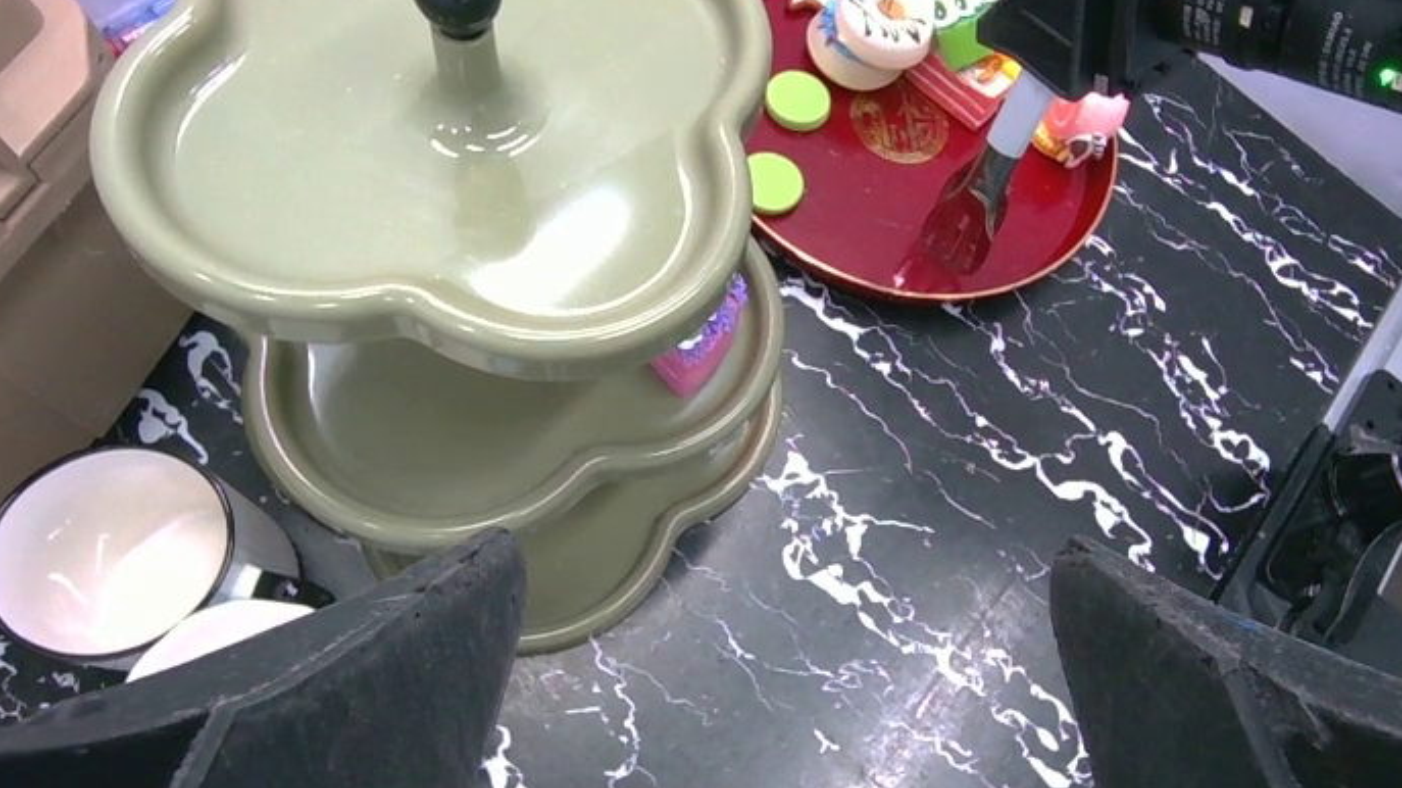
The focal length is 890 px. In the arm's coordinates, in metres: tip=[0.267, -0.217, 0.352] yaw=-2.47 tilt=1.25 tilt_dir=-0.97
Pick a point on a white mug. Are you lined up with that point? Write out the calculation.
White mug: at (125, 544)
Going straight down, the gripper lands at: (652, 700)
Gap right in the image ≈ -0.229 m
Gap up in the image ≈ 0.051 m
Image right, in the arm's axes = (cos(yaw), sin(yaw)) = (cos(-2.47), sin(-2.47)) = (-0.783, -0.622)
Image up, in the arm's axes = (-sin(yaw), cos(yaw)) = (0.622, -0.783)
Move = gap right × image right + gap up × image up = -0.229 × (-0.783, -0.622) + 0.051 × (0.622, -0.783) = (0.211, 0.103) m
New position = tip + move = (0.267, -0.217) + (0.211, 0.103) = (0.478, -0.114) m
Length of the move = √(0.211² + 0.103²) = 0.235 m
Lined up (within 0.02 m)? 0.235 ≥ 0.02, so no
